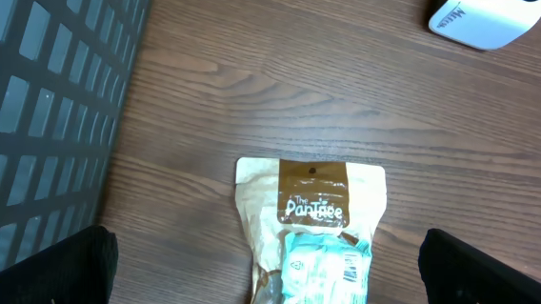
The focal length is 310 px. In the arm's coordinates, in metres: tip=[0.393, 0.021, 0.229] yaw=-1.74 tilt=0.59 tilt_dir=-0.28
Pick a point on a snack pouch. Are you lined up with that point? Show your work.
Snack pouch: pixel (310, 205)
Going straight down, the gripper lands at: (244, 196)
Error right in the image ≈ 0.064 m
Error up in the image ≈ -0.007 m
Image right, in the arm's axes = (cos(yaw), sin(yaw)) = (cos(-1.74), sin(-1.74)) = (-0.168, -0.986)
Image up, in the arm's axes = (-sin(yaw), cos(yaw)) = (0.986, -0.168)
Move = error right × image right + error up × image up = 0.064 × (-0.168, -0.986) + (-0.007) × (0.986, -0.168) = (-0.018, -0.062) m
New position = tip + move = (0.393, 0.021) + (-0.018, -0.062) = (0.375, -0.041) m
Distance to move = √((-0.018)² + (-0.062)²) = 0.065 m
Lined up (within 0.02 m)? 0.065 ≥ 0.02, so no
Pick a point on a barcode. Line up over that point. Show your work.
Barcode: pixel (350, 257)
Going straight down, the gripper lands at: (244, 196)
Error right in the image ≈ 0.094 m
Error up in the image ≈ -0.051 m
Image right, in the arm's axes = (cos(yaw), sin(yaw)) = (cos(-1.74), sin(-1.74)) = (-0.168, -0.986)
Image up, in the arm's axes = (-sin(yaw), cos(yaw)) = (0.986, -0.168)
Move = error right × image right + error up × image up = 0.094 × (-0.168, -0.986) + (-0.051) × (0.986, -0.168) = (-0.066, -0.084) m
New position = tip + move = (0.393, 0.021) + (-0.066, -0.084) = (0.327, -0.063) m
Distance to move = √((-0.066)² + (-0.084)²) = 0.107 m
Already lined up (within 0.02 m)? 0.107 ≥ 0.02, so no
